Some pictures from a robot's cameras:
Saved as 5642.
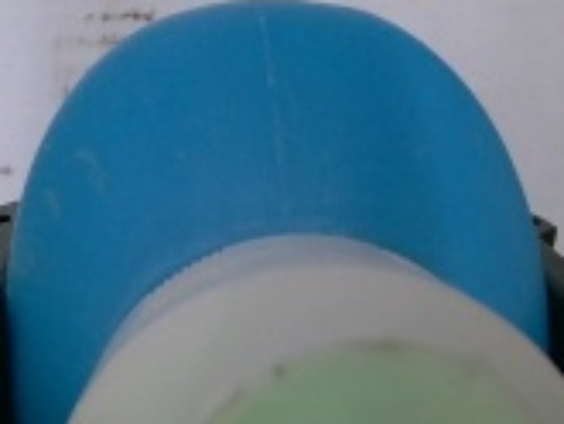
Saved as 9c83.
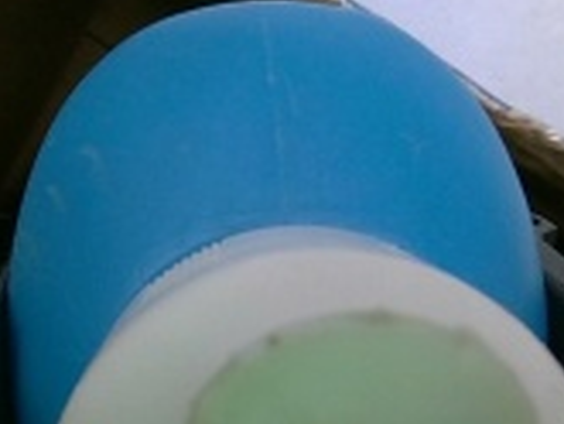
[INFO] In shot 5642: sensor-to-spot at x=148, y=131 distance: 3.4in
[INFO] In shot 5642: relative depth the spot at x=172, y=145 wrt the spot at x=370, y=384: 1.0in
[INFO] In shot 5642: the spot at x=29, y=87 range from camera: 12.7in
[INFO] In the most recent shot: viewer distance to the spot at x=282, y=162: 3.2in
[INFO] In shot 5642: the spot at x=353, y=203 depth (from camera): 3.3in
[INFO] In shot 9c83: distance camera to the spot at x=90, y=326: 3.1in
